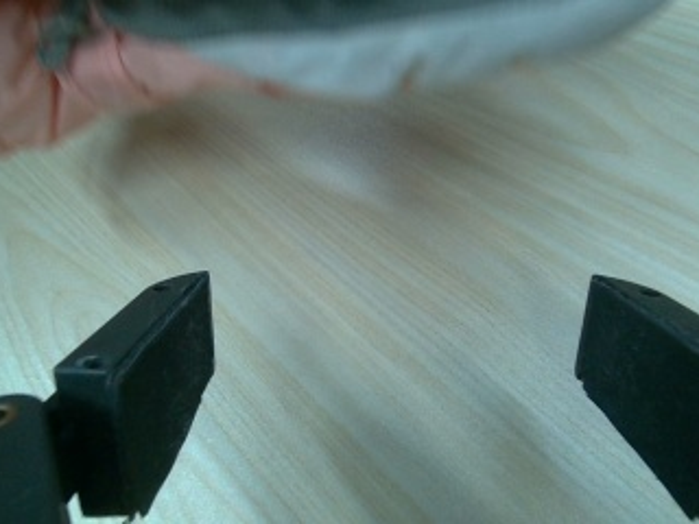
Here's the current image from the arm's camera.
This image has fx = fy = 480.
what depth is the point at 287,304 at Roughly 147 mm.
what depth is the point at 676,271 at Roughly 137 mm.
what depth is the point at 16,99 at Roughly 129 mm.
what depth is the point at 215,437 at Roughly 130 mm.
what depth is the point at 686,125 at Roughly 162 mm.
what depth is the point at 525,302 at Roughly 138 mm.
